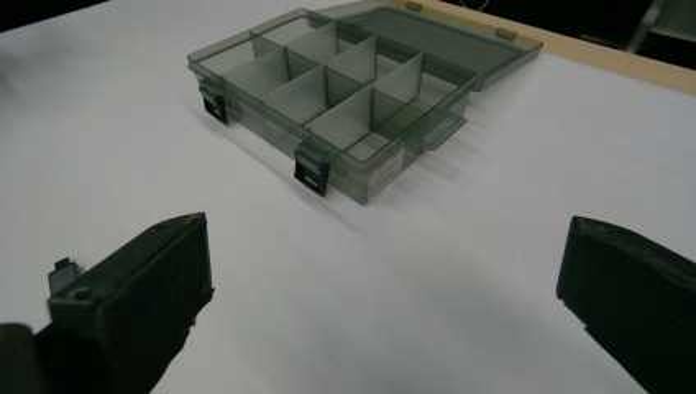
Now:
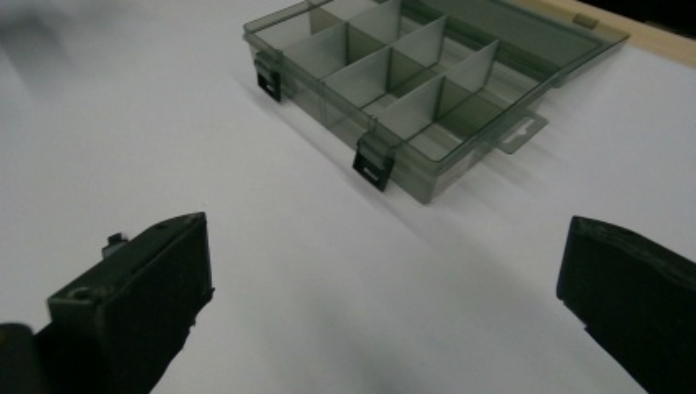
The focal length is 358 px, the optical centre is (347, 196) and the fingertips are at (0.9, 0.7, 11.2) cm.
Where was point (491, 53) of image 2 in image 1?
[418, 65]
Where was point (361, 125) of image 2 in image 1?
[298, 137]
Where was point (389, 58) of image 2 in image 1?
[325, 76]
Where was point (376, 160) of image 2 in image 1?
[313, 166]
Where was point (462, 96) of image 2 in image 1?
[395, 105]
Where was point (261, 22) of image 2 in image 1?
[205, 52]
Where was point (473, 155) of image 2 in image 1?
[404, 155]
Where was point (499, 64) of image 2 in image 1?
[428, 75]
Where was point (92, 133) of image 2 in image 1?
[43, 165]
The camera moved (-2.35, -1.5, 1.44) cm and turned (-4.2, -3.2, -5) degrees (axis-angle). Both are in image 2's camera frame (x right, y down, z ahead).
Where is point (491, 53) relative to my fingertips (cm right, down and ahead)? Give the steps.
Same point in image 1: (418, 65)
Lens distortion: small
Corrected for the turn = (418, 65) rotated by (4.2, 3.2, 5) degrees = (454, 40)
Disparity in x = 454 − 491 = -37 px
Pixels from centre = 454 − 347 = 107 px
Depth = (focal length × move right − pixels from centre × move ahead) / disparity = (358 × (-2.35) − 107 × 1.44) / (-37) = (-841.3 − 154.08) / (-37) = -995.38 / (-37) = 26.9 cm
Right of the camera ≈ 10.9 cm
Down from the camera ≈ -10.9 cm
From the fingertips = (right, down, depth) − fingertips = (10.9, -10.9, 26.9) − (0.9, 0.7, 11.2) = (10.0, -11.6, 15.7) cm
Between the fingers? no
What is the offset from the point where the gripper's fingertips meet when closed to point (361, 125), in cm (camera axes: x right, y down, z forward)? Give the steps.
Same point in image 1: (298, 137)
Lens distortion: small
Corrected for the turn = (298, 137) rotated by (4.2, 3.2, 5) degrees = (324, 107)
Disparity in x = 324 − 361 = -37 px
Pixels from centre = 324 − 347 = -23 px
Depth = (focal length × move right − pixels from centre × move ahead) / disparity = (358 × (-2.35) − (-23) × 1.44) / (-37) = (-841.3 − (-33.12)) / (-37) = -808.18 / (-37) = 21.8 cm
Right of the camera = (x − centre x) × depth / focal length = (361 − 347) × 21.8 / 358 = 0.9 cm
Down from the camera = (y − centre y) × depth / focal length = (125 − 196) × 21.8 / 358 = -4.3 cm
From the fingertips = (right, down, depth) − fingertips = (0.9, -4.3, 21.8) − (0.9, 0.7, 11.2) = (0.0, -5.0, 10.6) cm
Between the fingers? no
